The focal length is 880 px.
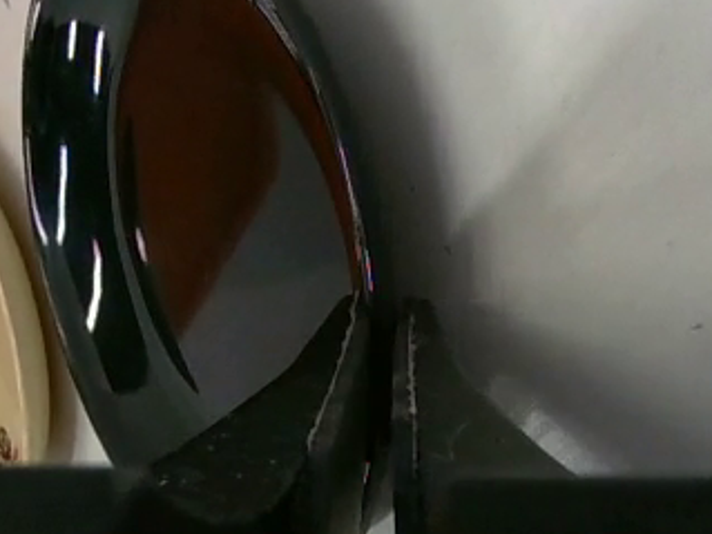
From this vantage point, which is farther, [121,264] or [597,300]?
[121,264]

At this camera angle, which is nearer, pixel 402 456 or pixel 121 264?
pixel 402 456

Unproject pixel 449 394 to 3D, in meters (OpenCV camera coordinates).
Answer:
(0.011, 0.015, 0.101)

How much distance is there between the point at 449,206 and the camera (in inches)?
5.59

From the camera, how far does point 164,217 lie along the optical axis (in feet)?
0.71

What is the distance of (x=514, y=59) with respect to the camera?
0.409ft

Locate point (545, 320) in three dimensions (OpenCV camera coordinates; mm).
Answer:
(29, 8, 131)

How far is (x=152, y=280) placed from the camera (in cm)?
23.0

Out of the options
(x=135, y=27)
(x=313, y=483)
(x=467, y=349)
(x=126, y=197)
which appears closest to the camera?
(x=313, y=483)

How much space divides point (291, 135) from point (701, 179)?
0.272ft

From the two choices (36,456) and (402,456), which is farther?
(36,456)

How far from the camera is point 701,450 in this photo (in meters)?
0.11

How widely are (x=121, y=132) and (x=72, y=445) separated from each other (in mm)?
138

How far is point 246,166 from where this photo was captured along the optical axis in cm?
18.2

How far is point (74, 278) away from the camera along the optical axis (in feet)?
0.80

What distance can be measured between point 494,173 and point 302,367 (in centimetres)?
4.4

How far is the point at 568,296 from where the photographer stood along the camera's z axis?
12.6 centimetres

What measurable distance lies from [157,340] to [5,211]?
0.413 feet

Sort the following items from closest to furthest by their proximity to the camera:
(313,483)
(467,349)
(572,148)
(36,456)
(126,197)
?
(313,483)
(572,148)
(467,349)
(126,197)
(36,456)

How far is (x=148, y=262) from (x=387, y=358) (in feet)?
0.42

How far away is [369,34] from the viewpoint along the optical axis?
149mm

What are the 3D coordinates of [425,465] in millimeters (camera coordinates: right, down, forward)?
(6, 18, 81)

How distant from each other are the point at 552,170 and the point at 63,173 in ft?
0.51
